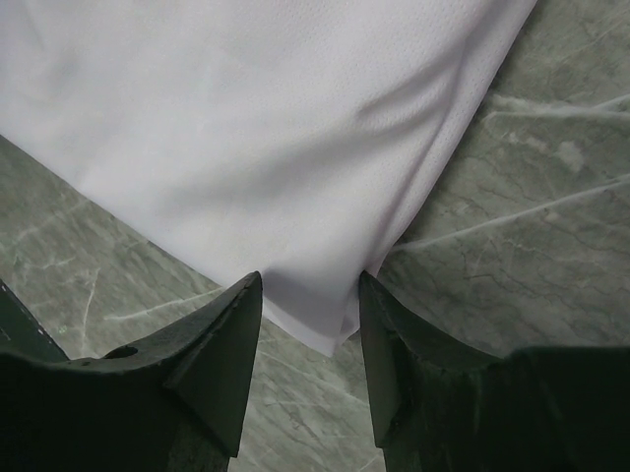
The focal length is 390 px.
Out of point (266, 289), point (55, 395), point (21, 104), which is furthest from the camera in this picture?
point (21, 104)

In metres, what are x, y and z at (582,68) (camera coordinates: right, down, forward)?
(0.068, -0.043, 0.100)

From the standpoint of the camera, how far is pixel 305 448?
22.6 centimetres

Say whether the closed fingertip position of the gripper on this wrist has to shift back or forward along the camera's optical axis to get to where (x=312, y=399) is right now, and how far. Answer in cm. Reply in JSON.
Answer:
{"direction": "forward", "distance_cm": 5.6}

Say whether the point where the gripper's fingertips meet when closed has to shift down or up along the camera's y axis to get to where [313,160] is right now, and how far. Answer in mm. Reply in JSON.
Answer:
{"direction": "up", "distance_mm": 42}

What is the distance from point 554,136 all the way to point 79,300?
0.318m

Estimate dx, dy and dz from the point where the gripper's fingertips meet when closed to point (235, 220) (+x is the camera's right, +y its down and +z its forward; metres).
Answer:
(-0.028, -0.024, 0.001)

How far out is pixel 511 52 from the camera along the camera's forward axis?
10.6 centimetres

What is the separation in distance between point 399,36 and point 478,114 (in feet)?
0.115

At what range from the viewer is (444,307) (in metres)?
0.146

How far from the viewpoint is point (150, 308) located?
0.246 metres

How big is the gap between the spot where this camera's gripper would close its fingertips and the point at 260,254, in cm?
2.2

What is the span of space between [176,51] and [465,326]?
0.483 feet

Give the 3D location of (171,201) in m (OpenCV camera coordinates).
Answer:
(-0.061, -0.013, 0.157)

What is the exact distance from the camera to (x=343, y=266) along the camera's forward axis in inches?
5.34

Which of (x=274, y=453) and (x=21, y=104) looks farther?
(x=274, y=453)

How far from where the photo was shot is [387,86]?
103 millimetres

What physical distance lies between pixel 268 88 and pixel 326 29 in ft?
0.085

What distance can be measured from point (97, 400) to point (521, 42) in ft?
0.404

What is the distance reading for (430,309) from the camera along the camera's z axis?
0.490 feet

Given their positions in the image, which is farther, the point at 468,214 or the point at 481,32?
the point at 468,214

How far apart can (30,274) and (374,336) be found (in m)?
0.331

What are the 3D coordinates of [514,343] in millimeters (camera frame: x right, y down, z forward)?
(69, 40, 139)

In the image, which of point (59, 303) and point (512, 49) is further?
point (59, 303)

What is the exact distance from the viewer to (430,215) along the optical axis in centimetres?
13.5

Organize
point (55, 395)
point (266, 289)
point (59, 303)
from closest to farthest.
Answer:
1. point (55, 395)
2. point (266, 289)
3. point (59, 303)

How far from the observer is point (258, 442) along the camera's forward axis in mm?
248
